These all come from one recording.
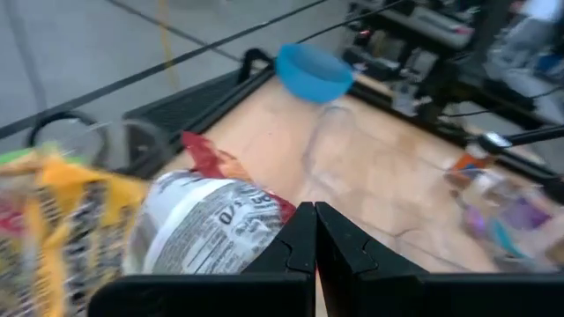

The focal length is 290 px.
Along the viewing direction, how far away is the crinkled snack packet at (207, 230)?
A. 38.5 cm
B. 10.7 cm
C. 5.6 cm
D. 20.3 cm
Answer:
B. 10.7 cm
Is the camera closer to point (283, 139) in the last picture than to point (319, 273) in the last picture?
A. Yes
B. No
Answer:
B. No
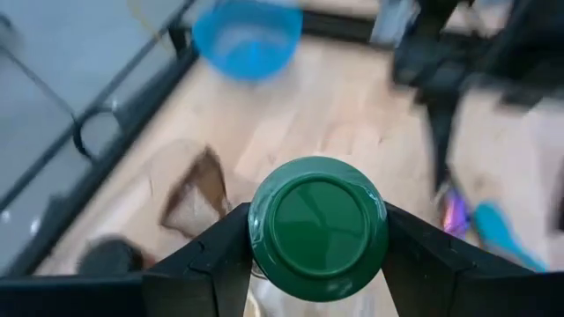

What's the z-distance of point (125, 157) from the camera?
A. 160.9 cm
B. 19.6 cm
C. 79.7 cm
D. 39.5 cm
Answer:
D. 39.5 cm
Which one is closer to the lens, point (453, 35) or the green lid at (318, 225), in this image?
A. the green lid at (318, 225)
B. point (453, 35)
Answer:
A. the green lid at (318, 225)
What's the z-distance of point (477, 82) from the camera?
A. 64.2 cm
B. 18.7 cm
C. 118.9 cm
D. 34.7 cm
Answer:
B. 18.7 cm
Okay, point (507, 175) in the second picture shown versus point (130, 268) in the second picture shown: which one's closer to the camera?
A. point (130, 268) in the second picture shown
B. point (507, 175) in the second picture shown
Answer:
A. point (130, 268) in the second picture shown
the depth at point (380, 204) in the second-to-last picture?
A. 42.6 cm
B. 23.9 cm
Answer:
A. 42.6 cm
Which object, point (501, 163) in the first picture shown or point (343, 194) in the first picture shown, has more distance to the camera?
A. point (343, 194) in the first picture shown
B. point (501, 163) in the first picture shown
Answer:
B. point (501, 163) in the first picture shown
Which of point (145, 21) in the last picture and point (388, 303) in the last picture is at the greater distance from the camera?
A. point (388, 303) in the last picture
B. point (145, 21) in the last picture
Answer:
B. point (145, 21) in the last picture
